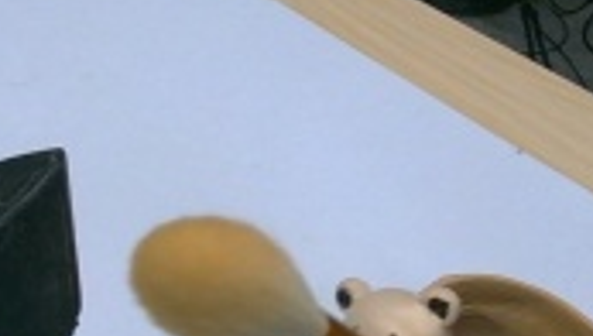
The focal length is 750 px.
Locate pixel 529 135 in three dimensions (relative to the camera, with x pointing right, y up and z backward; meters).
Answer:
(0.133, 0.019, -0.418)

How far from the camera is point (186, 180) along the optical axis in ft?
1.189

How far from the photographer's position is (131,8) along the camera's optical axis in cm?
47.6

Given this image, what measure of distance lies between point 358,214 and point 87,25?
22.3cm

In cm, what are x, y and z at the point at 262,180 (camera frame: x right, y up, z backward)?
(-1.6, -0.6, -36.3)

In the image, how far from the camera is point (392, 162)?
14.64 inches

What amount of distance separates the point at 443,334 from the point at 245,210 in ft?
0.589

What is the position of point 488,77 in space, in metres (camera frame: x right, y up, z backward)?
(0.121, 0.057, -0.460)

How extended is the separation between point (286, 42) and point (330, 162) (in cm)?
11.0

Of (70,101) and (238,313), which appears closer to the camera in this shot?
(238,313)

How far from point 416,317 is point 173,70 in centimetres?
28.4

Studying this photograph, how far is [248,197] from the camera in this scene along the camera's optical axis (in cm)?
35.4

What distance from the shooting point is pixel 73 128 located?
389 mm

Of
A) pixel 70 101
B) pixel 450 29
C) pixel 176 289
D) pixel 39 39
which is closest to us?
pixel 176 289

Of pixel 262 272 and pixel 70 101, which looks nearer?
pixel 262 272

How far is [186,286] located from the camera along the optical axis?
119mm

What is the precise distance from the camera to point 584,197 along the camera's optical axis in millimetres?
354

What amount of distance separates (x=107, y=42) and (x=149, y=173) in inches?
4.71

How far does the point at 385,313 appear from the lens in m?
0.182

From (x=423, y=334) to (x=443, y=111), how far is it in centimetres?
24.3

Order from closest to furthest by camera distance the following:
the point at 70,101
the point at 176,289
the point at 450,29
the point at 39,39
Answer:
the point at 176,289 < the point at 70,101 < the point at 39,39 < the point at 450,29

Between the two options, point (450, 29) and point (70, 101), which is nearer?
point (70, 101)

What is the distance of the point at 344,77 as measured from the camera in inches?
16.76
